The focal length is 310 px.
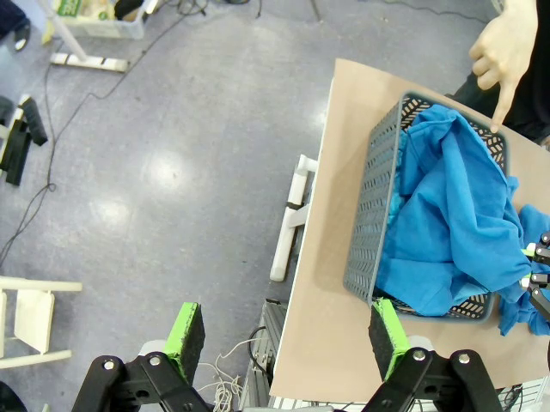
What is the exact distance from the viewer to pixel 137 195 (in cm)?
127.9

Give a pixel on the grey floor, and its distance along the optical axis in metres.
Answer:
(172, 172), 1.304 metres

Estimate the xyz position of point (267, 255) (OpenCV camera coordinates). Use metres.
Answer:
(-0.041, 0.207, 1.314)

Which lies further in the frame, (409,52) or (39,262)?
(409,52)

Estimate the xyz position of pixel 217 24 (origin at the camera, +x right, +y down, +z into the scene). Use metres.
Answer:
(-0.306, -0.936, 1.394)

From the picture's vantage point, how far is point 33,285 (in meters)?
0.925

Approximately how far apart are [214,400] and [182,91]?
1443 mm

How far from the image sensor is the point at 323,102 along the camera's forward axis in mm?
1408

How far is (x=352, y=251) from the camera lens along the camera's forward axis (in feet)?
1.502

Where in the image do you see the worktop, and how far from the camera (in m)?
(321, 283), 0.471 m

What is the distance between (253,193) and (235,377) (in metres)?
0.831

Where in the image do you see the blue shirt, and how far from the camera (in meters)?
(448, 215), 0.353 meters

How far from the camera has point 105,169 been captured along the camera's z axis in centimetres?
127.2

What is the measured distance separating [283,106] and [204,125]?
1.200ft

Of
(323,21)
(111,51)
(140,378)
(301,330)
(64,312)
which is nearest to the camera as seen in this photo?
(140,378)

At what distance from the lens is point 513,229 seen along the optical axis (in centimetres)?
30.1

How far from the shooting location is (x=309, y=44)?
143.6 cm

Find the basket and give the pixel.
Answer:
(369, 215)

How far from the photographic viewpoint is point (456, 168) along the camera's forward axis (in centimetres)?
34.1

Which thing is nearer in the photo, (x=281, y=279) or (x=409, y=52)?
(x=281, y=279)

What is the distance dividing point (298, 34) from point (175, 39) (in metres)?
0.628
